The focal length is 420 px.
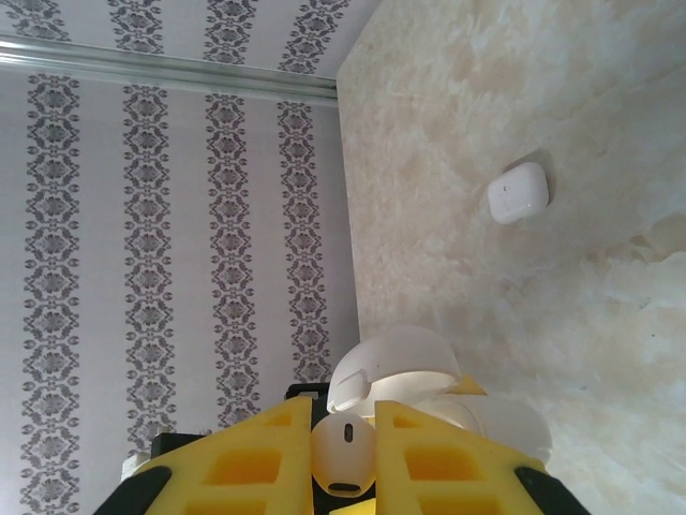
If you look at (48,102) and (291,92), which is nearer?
(48,102)

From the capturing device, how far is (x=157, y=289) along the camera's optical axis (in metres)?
0.69

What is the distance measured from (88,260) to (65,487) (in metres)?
0.34

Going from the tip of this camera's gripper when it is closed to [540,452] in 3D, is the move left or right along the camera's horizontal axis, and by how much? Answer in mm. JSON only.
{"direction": "right", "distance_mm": 46}

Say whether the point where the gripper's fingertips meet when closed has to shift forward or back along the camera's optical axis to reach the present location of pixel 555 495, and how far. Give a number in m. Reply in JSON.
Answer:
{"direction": "back", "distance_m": 0.037}

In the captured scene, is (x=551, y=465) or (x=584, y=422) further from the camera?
(x=551, y=465)

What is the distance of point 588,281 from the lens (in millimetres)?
319

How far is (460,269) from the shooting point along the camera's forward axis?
46.7 centimetres

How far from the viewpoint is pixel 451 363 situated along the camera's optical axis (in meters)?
0.10

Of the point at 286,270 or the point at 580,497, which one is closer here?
the point at 580,497

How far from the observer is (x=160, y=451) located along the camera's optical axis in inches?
6.10

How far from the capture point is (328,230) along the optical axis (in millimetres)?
819

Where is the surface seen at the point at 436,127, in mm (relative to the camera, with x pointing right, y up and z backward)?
(111, 160, -500)

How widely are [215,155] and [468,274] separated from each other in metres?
0.52

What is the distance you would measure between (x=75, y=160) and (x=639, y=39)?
2.462 feet

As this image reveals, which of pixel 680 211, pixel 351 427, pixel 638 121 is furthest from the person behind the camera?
pixel 638 121

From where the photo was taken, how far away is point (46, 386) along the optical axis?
2.029ft

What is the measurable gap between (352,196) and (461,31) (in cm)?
34.3

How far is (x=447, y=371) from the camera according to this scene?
96 millimetres

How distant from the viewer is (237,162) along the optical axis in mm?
776

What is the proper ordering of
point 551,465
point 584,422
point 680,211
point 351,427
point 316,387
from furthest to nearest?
point 551,465 → point 584,422 → point 680,211 → point 316,387 → point 351,427

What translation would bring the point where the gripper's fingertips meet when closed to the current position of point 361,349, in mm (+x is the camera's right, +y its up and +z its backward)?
(4, 13, -14)

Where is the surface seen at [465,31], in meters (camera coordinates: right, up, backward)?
(0.130, 0.244, -0.444)

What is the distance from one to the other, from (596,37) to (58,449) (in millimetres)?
807

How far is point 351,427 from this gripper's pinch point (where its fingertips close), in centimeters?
0.2

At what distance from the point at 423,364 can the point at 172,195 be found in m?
0.72

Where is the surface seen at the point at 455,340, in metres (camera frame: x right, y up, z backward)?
(0.127, -0.089, -0.479)
